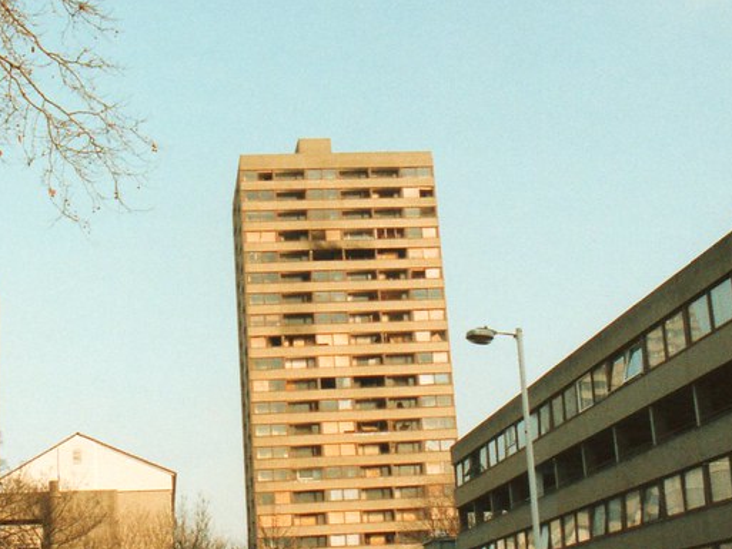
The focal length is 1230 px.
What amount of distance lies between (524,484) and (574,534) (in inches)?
276

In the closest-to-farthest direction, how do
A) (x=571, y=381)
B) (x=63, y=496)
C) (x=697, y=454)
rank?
(x=697, y=454), (x=571, y=381), (x=63, y=496)

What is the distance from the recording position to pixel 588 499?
48.3 meters

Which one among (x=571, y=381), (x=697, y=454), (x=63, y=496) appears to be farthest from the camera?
(x=63, y=496)

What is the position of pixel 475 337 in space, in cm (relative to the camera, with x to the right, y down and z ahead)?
(282, 163, 3198)

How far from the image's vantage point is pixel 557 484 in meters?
52.9

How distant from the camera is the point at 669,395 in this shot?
133 feet

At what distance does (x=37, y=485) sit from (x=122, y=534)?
10331mm

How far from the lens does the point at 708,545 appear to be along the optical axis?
3756 centimetres

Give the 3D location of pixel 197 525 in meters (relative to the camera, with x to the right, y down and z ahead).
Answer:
(-10.92, 16.29, 78.74)

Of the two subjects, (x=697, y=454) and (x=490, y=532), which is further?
(x=490, y=532)

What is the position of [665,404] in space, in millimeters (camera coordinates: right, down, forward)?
(10023, 4382, 41946)

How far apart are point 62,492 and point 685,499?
3459cm

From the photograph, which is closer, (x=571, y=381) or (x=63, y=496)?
(x=571, y=381)

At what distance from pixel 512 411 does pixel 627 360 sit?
13.5 meters

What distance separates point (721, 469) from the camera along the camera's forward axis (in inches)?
1456

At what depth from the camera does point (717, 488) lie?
37243 millimetres

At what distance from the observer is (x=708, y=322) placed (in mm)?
37256

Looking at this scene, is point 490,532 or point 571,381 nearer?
point 571,381

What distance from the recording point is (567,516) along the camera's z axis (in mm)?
51578

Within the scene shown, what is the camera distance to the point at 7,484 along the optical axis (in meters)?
53.1

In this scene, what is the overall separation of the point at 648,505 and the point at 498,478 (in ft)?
57.3

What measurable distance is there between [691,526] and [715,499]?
5.79ft
